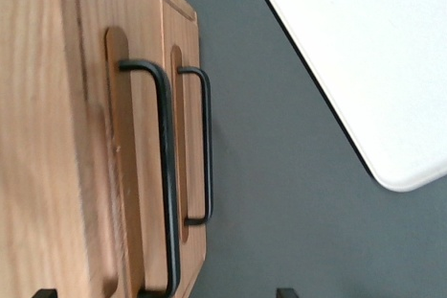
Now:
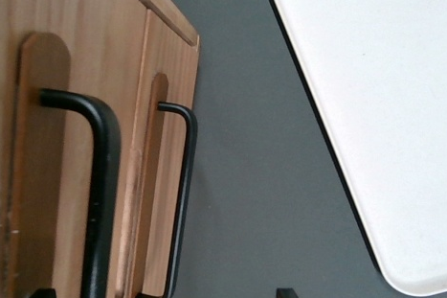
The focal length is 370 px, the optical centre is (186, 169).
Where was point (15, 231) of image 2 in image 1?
[118, 147]
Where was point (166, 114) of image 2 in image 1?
[183, 76]
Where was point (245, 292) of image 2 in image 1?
[268, 214]
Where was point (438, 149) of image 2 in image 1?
[404, 68]
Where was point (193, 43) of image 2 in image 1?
[193, 19]
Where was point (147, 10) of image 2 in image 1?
out of view
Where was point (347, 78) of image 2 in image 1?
[322, 23]
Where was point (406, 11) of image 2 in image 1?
out of view
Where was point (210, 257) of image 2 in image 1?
[234, 191]
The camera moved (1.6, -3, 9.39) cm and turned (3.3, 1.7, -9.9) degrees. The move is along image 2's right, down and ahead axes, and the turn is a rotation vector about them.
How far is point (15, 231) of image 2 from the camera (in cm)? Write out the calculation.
In image 1: (118, 147)
Lens distortion: small
With the camera's turn undone = (118, 147) rotated by (-3.3, -1.7, 9.9) degrees = (110, 156)
Disparity in x = 110 − 15 = 95 px
Pixels from centre = 110 − 186 = -76 px
Depth = (focal length × move right − pixels from centre × move ahead) ÷ disparity = (370 × 1.6 − (-76) × 9.39) ÷ 95 = (592 − (-713.64)) ÷ 95 = 1305.64 ÷ 95 = 13.7 cm
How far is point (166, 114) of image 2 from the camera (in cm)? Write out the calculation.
In image 1: (183, 76)
Lens distortion: small
With the camera's turn undone = (183, 76) rotated by (-3.3, -1.7, 9.9) degrees = (186, 98)
Disparity in x = 186 − 166 = 20 px
Pixels from centre = 186 − 186 = 0 px
Depth = (focal length × move right − pixels from centre × move ahead) ÷ disparity = (370 × 1.6 − 0 × 9.39) ÷ 20 = (592 − 0) ÷ 20 = 592 ÷ 20 = 29.6 cm
